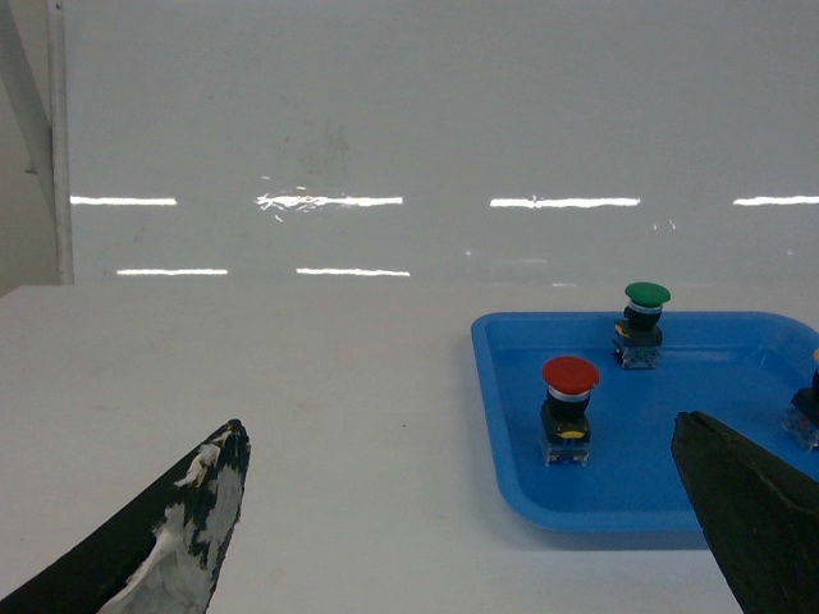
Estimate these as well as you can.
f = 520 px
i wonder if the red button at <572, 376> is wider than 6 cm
nope
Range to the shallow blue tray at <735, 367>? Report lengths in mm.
~485 mm
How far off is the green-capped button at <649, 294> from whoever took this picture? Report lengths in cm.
~45.5 cm
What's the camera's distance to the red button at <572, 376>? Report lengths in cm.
~34.4 cm
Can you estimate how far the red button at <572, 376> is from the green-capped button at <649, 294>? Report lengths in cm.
~16.1 cm
